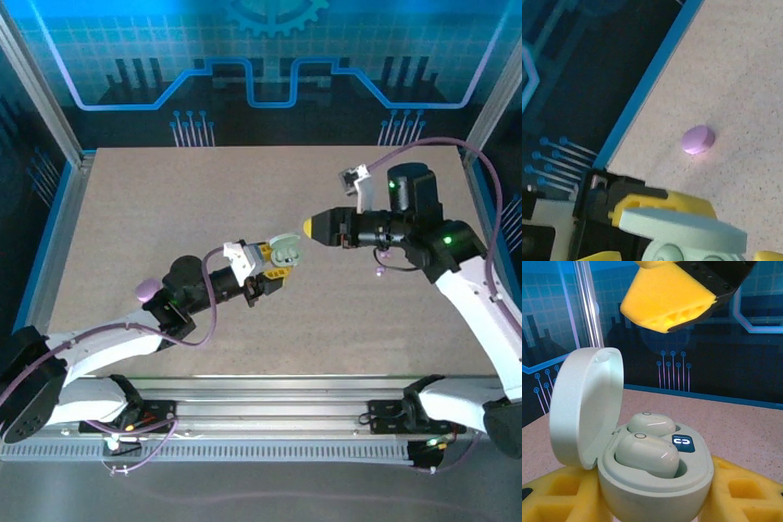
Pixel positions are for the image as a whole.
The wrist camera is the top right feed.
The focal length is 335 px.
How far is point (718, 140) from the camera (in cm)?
56.0
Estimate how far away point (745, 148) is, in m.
0.513
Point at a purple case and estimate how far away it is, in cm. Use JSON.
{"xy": [698, 139], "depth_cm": 55.6}
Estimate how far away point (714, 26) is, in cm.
68.9
